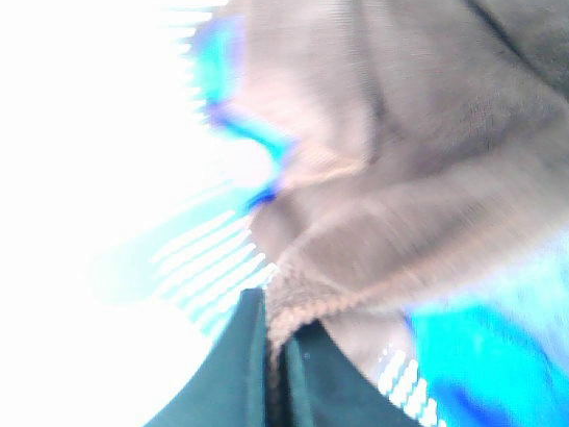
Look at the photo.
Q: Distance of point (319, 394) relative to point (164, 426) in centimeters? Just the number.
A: 2.3
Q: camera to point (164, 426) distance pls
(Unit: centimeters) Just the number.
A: 6.8
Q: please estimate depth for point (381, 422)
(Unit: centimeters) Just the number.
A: 6.9
